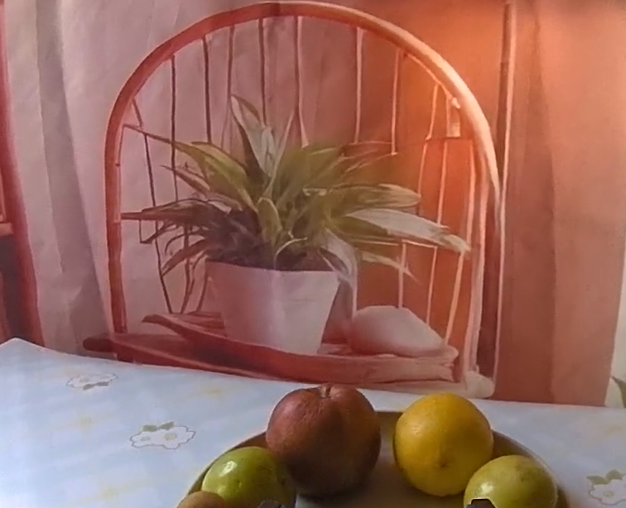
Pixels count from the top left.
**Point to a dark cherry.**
not in view

**The red apple vs the point at (180, 331), which is nearer the lens?**
the red apple

